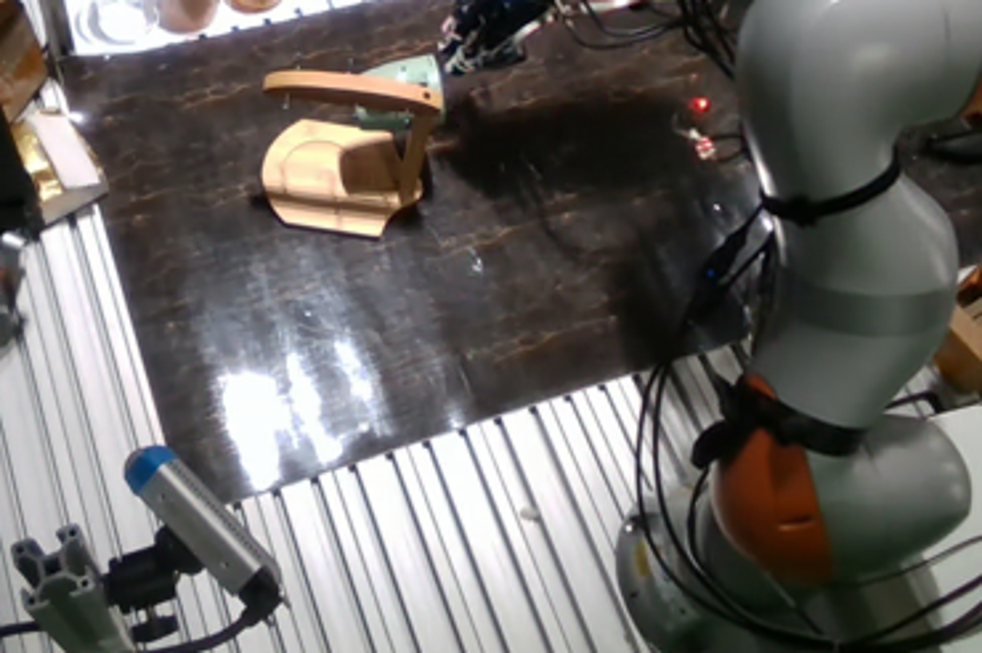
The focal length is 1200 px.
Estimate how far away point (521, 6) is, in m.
1.31
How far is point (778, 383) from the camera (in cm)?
95.3
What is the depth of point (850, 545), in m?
0.95
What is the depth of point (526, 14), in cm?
132.2
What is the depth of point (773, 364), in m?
0.96
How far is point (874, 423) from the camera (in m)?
0.94
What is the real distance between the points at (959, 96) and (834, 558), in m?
0.37
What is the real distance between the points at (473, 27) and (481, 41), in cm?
5.1
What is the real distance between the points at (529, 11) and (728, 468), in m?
0.56
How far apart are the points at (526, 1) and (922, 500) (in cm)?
64.1
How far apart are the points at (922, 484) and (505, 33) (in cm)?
63.8
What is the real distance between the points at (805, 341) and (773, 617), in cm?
34.4
